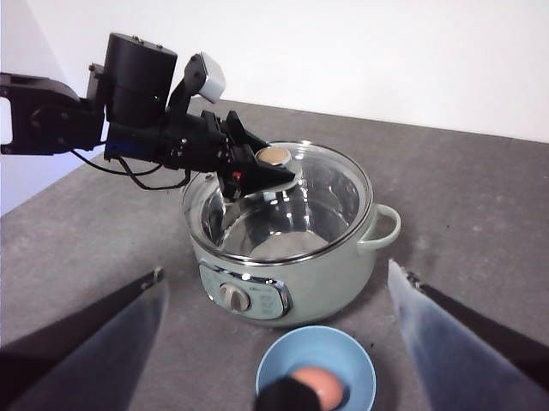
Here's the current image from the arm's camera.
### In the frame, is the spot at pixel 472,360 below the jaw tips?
Yes.

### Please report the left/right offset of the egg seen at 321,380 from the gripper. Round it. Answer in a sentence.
To line the gripper up with the egg seen at 321,380, it needs to move 4 cm to the right.

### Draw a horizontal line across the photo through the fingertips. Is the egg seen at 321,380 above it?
No.

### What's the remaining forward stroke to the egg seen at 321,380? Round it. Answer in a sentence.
For the fingertips to be even with the egg seen at 321,380, the arm must advance 19 cm.

